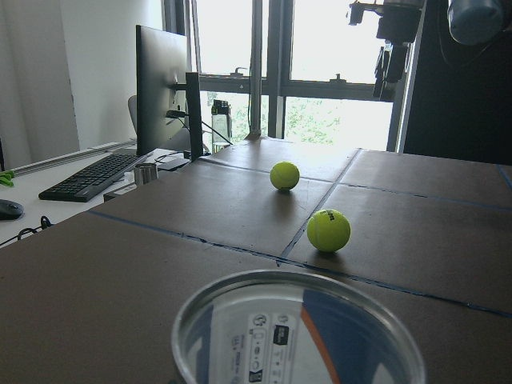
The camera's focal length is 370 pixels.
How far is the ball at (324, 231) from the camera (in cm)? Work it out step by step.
Actual size ~ 6.5 cm
Edges: (306, 231), (350, 231)
Size in the image = 350 - 306 = 44 px
Depth = focal length * actual size / size in the image = 370 * 6.5 / 44 = 54.7 cm
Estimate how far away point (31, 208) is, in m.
0.962
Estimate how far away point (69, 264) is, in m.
0.539
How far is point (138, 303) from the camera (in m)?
0.458
